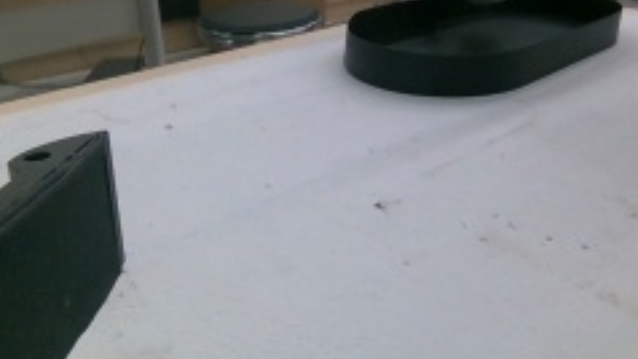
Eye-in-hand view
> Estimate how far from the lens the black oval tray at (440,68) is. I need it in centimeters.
About 38.2 cm from the camera.
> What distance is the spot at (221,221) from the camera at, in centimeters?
26.5 cm.
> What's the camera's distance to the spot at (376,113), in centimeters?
The depth is 36.9 cm.
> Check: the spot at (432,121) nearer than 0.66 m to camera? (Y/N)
Y
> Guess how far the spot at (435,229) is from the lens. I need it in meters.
Its depth is about 0.254 m.
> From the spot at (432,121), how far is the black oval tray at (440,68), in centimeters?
The distance is about 4.8 cm.
